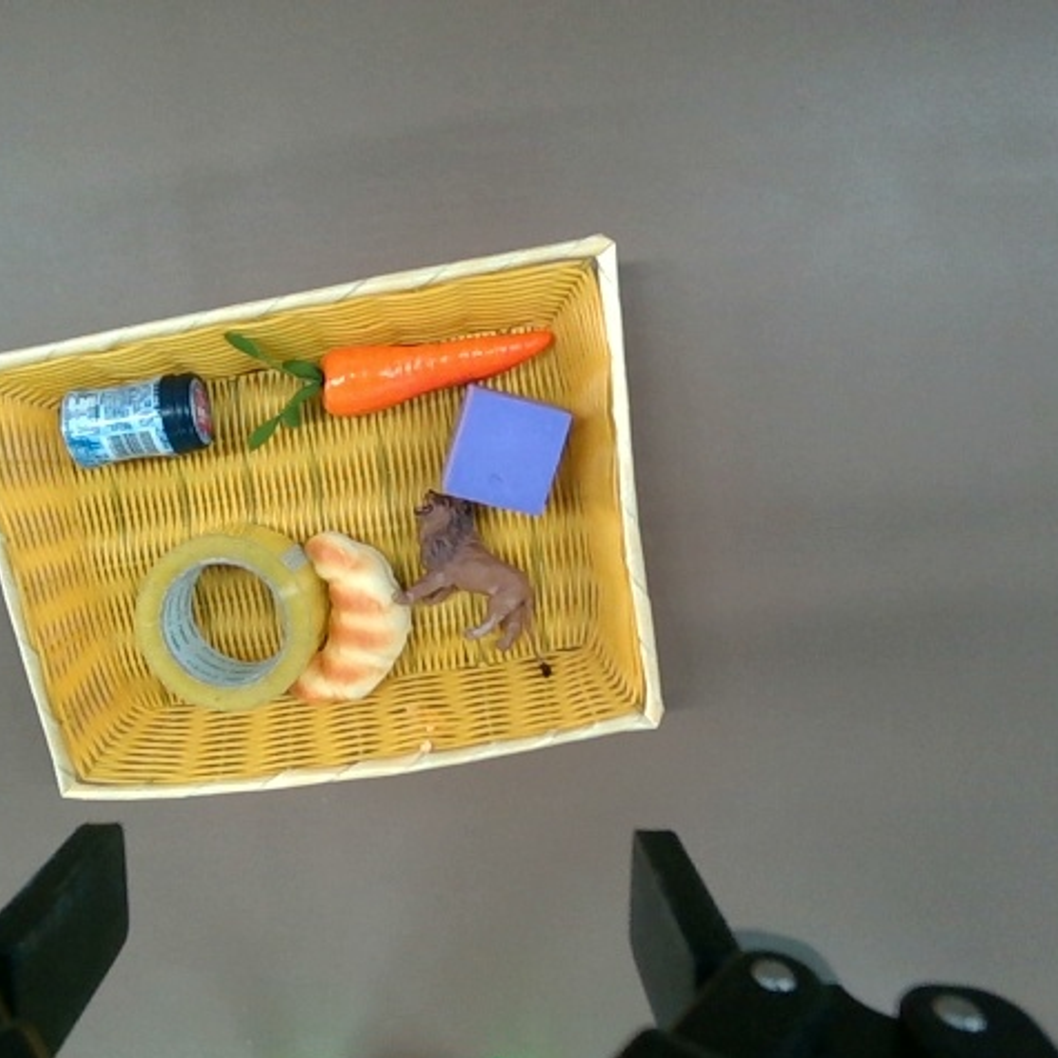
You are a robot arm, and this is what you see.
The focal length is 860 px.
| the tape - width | 0.118 meters |
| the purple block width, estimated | 0.060 meters |
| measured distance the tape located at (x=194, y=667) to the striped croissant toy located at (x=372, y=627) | 0.116 meters |
